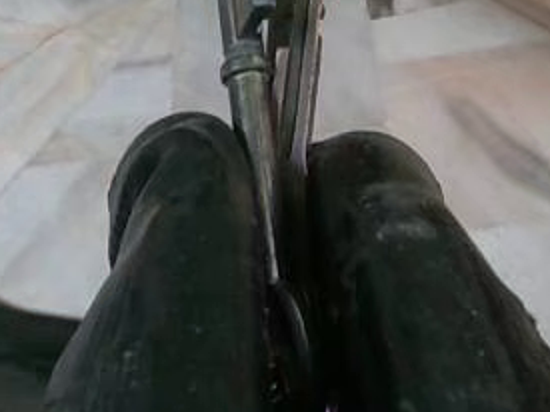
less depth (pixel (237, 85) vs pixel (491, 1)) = pixel (237, 85)
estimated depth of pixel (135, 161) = 9 centimetres
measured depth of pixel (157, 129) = 9 centimetres
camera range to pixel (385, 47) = 127 centimetres
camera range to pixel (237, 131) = 10 centimetres
